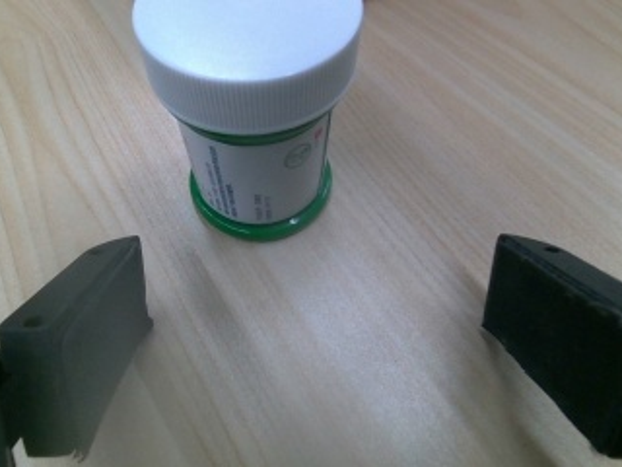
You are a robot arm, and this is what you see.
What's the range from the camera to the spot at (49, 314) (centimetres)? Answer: 6.0 centimetres
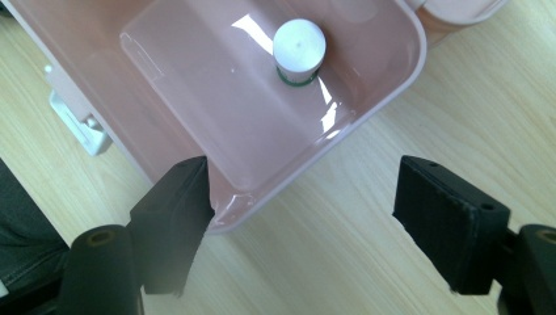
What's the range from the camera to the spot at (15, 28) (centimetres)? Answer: 28.3 centimetres
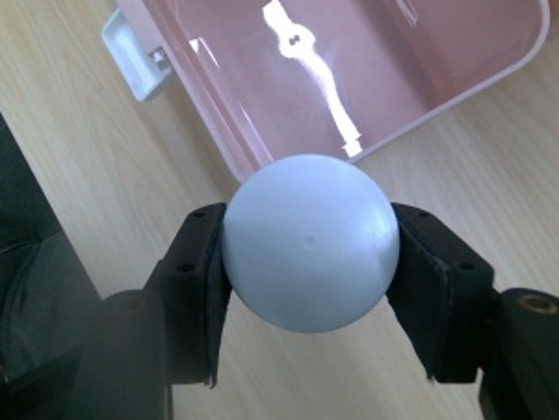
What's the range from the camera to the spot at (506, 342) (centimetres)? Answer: 6.7 centimetres
